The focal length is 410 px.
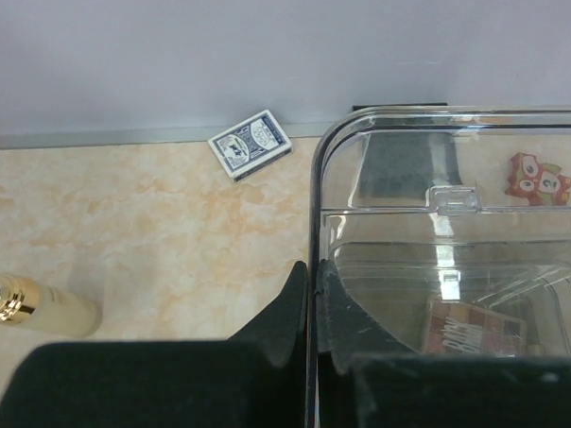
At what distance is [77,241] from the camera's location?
1.689 feet

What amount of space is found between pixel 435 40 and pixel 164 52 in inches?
11.77

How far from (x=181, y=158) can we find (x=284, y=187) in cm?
14.3

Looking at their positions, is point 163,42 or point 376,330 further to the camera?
point 163,42

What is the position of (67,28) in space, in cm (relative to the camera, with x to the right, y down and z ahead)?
(-22.2, -19.0, 43.3)

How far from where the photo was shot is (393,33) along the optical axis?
432 mm

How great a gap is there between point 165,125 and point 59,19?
0.184m

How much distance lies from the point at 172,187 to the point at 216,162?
6.3 centimetres

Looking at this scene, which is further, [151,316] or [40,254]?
[40,254]

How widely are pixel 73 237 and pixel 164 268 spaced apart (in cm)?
12.5

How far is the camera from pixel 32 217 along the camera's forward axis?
1.745 feet

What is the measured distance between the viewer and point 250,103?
0.540 m

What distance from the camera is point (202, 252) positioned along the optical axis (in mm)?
497

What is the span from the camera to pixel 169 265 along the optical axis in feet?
1.620

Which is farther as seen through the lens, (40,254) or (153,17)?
(40,254)

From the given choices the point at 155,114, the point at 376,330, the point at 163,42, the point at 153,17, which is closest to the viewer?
the point at 376,330

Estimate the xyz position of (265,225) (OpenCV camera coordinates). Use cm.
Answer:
(-2.4, 1.4, 50.3)

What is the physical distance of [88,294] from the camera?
1.602 feet

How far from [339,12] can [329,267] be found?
1.167 ft

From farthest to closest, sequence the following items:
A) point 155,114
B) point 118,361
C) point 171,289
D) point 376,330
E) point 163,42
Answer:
point 155,114, point 171,289, point 163,42, point 376,330, point 118,361

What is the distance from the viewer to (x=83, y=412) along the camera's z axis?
0.103ft

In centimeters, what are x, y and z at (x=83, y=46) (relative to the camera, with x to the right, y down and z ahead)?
(-21.6, -18.0, 45.4)

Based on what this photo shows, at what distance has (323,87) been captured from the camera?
51.1cm
